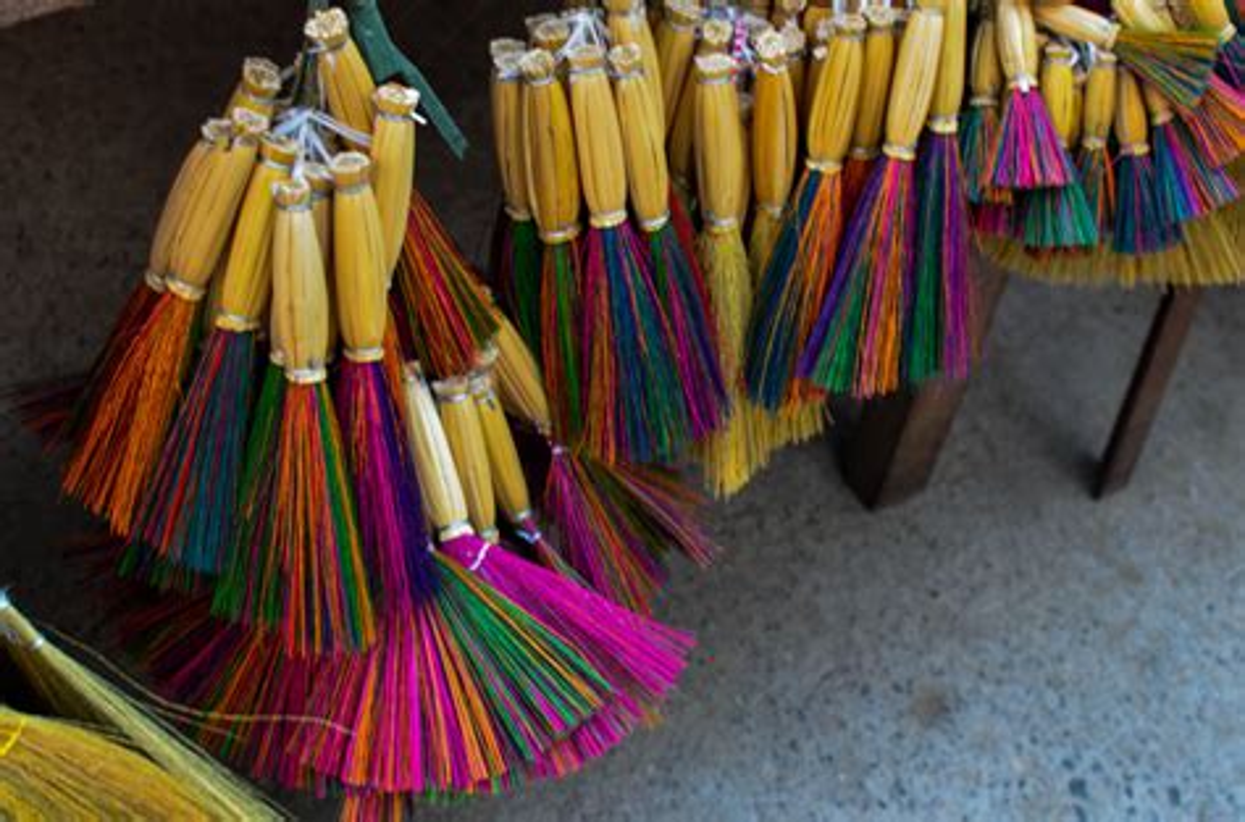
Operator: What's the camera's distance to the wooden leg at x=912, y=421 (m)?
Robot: Approx. 1.71 m
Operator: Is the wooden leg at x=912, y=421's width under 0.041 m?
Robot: No
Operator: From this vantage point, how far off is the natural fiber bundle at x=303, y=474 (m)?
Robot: Approx. 1.09 m
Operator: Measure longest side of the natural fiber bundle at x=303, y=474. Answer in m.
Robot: Approx. 0.23 m
